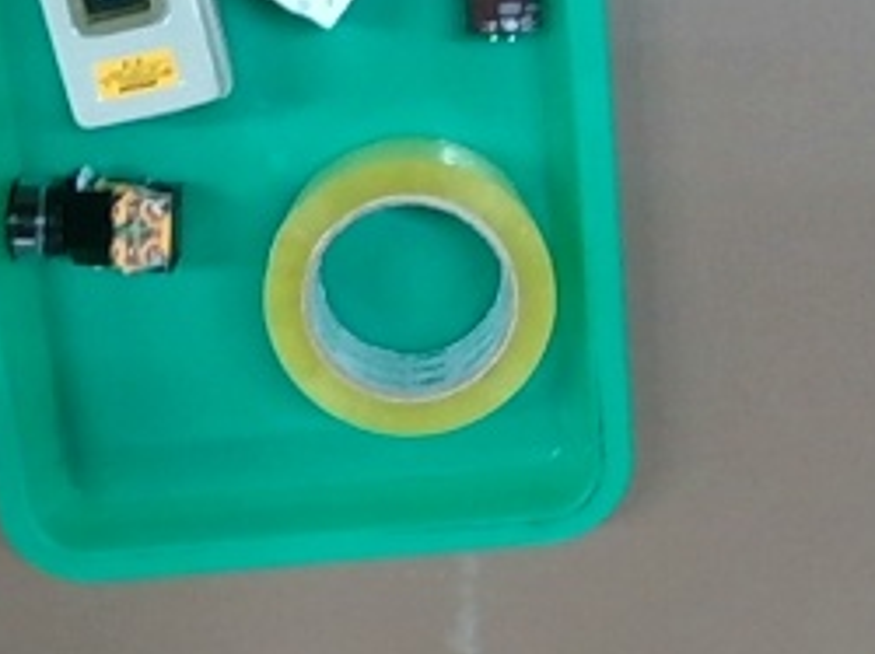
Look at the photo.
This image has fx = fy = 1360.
> Could you tell me the width of the yellow tape roll at pixel 411,393, in m?
The width across the yellow tape roll at pixel 411,393 works out to 0.111 metres.
> Depth of the green tray at pixel 155,445 from the viewer, in m?
From where the picture was taken, the green tray at pixel 155,445 is about 0.587 metres away.
> Please estimate how far the yellow tape roll at pixel 411,393 lies from the green tray at pixel 155,445. Measure in m.
The Euclidean distance from the yellow tape roll at pixel 411,393 to the green tray at pixel 155,445 measures 0.125 metres.
